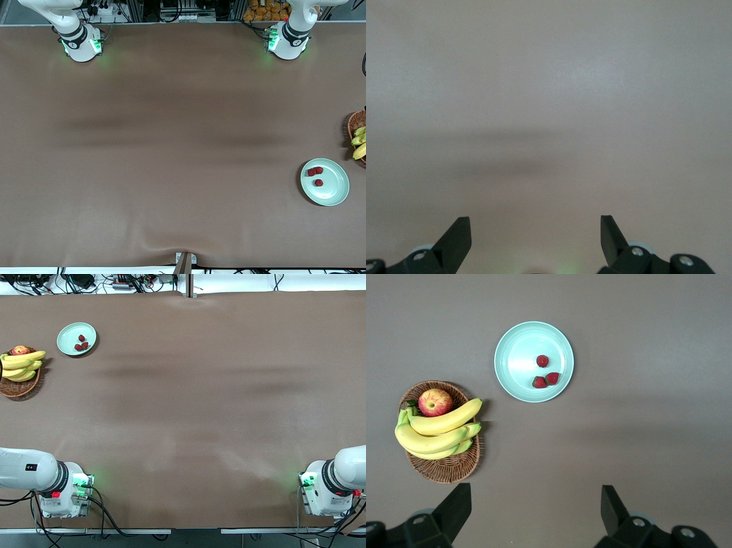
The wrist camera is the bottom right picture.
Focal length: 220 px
I want to know the distance between the gripper fingertips and the strawberry at (542, 361).
Around 42.5 centimeters.
